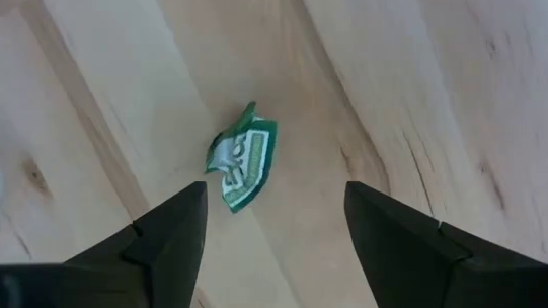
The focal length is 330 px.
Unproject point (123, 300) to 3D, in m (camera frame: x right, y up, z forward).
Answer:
(-0.023, -0.023, 0.050)

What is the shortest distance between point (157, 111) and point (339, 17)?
8.1cm

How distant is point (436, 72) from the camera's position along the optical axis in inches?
4.85

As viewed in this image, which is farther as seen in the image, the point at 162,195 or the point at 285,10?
the point at 162,195

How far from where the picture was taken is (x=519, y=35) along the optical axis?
0.118 meters

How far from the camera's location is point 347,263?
0.148m

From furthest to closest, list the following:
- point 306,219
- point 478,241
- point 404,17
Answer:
point 306,219, point 404,17, point 478,241

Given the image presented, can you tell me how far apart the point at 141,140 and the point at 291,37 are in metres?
0.076

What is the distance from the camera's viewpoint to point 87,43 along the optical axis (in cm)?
12.9

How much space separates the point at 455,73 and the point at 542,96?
3.2 cm

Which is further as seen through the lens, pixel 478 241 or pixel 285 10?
pixel 285 10

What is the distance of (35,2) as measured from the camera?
0.411 feet

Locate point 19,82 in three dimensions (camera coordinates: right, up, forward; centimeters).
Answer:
(-11.2, 3.1, 13.6)

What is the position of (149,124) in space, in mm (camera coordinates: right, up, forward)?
(-53, 13, 137)

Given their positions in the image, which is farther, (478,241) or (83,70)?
(83,70)

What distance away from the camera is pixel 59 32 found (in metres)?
0.128

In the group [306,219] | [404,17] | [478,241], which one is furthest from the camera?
[306,219]

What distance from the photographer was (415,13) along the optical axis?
0.387 ft

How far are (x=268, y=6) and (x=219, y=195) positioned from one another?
0.259 feet

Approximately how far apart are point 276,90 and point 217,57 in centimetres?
2.6

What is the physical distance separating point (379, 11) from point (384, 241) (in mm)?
81

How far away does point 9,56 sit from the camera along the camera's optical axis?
0.132 metres

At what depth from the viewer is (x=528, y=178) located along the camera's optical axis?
0.132m
